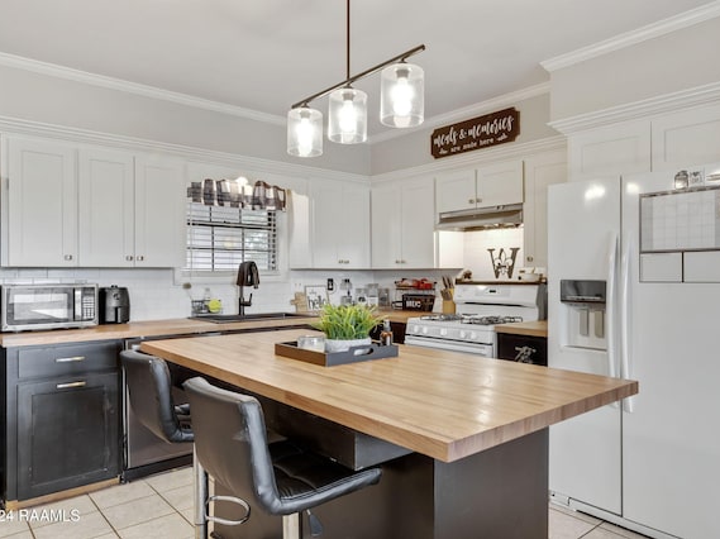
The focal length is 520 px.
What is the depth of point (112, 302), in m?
3.572
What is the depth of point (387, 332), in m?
2.261
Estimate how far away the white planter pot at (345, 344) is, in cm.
207.4
